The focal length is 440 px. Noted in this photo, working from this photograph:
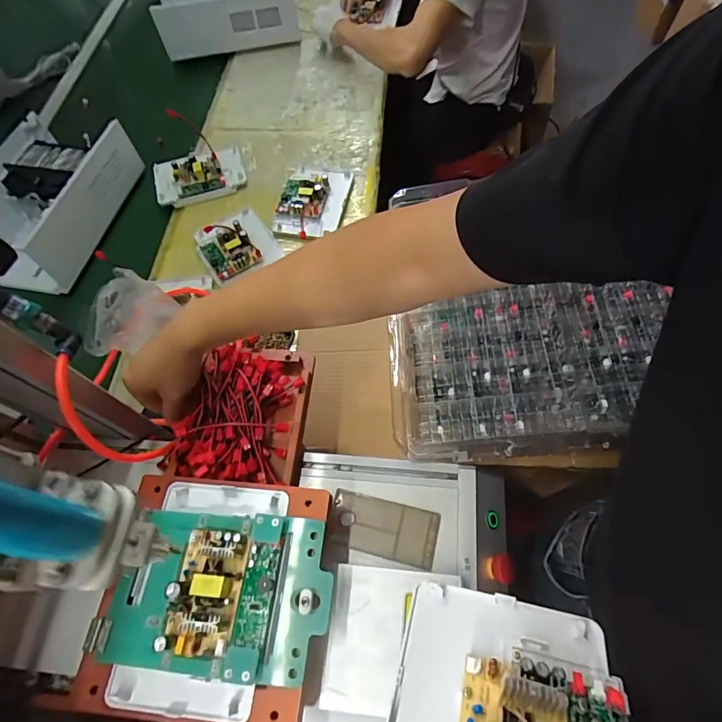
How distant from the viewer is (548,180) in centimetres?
24.7

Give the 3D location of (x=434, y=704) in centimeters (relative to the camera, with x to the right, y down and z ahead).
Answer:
(4.5, 20.7, 26.2)

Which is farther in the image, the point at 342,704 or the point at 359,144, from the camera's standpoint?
the point at 359,144

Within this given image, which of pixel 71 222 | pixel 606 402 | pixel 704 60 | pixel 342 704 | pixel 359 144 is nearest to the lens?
pixel 704 60

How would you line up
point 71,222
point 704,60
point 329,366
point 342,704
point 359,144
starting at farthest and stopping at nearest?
point 359,144 → point 71,222 → point 329,366 → point 342,704 → point 704,60

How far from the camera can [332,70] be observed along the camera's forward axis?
1104mm

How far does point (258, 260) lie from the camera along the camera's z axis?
827mm

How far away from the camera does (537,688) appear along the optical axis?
0.240 meters

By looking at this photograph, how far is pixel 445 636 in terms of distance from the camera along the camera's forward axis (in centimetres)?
29.5

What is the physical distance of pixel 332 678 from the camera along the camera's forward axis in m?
0.404

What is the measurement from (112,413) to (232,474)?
15.3 centimetres

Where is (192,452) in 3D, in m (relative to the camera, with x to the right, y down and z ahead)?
(-0.190, 0.104, 0.504)

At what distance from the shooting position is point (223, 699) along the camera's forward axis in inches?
14.73

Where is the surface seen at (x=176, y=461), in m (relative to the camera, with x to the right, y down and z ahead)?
(-0.209, 0.115, 0.509)

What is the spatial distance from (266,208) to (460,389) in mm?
621

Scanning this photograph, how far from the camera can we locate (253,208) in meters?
0.912

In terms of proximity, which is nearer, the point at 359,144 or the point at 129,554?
the point at 129,554

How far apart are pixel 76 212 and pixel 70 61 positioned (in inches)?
28.94

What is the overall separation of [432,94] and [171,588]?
1.331 meters

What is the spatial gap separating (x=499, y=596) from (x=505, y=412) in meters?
0.230

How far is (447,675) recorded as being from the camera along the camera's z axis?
27.6 centimetres

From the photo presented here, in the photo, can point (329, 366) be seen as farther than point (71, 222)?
No

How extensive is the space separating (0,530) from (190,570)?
23.3cm
